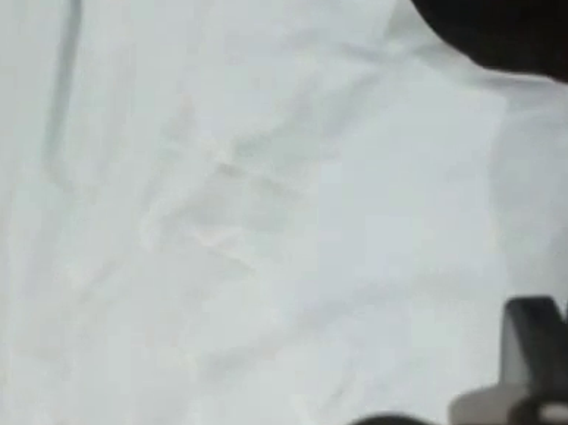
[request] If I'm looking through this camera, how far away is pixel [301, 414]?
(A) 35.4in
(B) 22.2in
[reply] (B) 22.2in
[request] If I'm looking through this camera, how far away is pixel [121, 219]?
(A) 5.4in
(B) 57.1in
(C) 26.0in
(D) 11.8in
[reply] (C) 26.0in
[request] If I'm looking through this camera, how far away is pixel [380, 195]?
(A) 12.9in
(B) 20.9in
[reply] (B) 20.9in
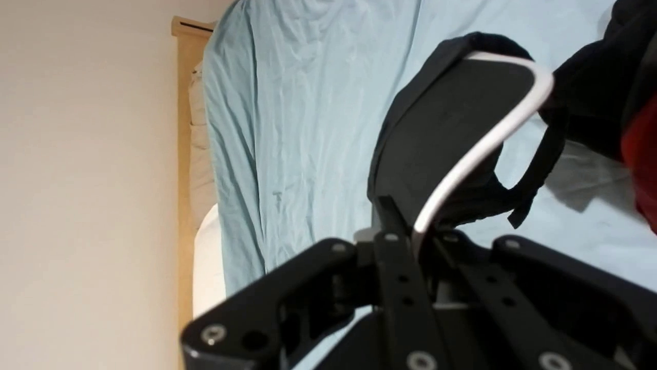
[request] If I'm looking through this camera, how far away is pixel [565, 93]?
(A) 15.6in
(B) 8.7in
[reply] (A) 15.6in
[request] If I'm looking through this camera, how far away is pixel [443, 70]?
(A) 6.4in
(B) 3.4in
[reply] (A) 6.4in
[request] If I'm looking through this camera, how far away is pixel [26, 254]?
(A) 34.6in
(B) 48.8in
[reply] (B) 48.8in
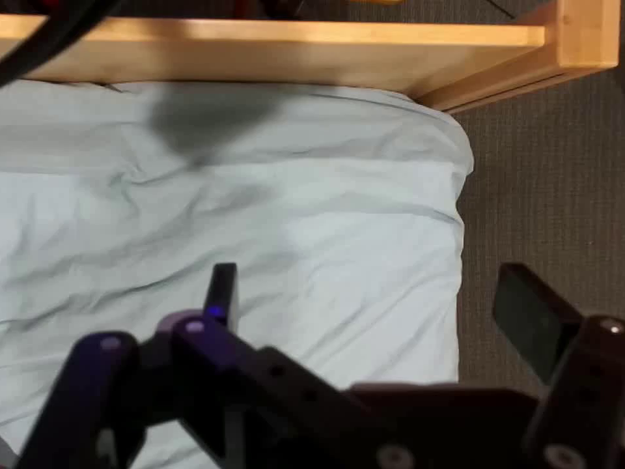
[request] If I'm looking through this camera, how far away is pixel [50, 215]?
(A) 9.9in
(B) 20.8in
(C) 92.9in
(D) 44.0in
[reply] (B) 20.8in
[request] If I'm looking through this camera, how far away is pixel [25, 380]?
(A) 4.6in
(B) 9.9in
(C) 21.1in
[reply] (C) 21.1in
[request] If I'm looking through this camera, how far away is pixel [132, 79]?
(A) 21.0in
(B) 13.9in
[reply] (A) 21.0in
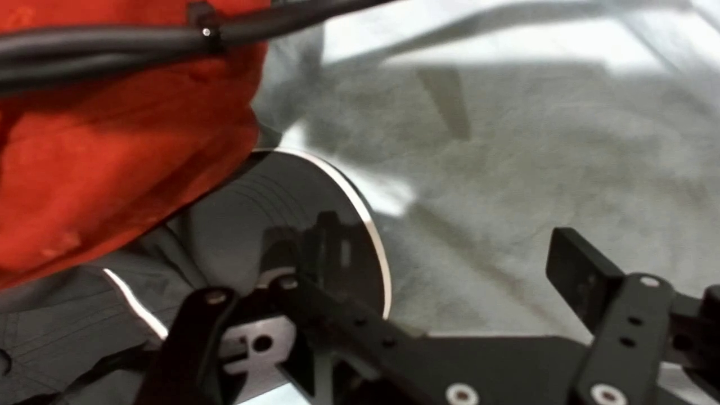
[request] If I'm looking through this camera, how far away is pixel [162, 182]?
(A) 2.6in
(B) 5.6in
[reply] (B) 5.6in
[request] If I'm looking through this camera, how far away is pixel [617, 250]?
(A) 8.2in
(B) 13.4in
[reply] (A) 8.2in
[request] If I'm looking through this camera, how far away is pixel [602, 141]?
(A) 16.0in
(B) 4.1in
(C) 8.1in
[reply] (C) 8.1in
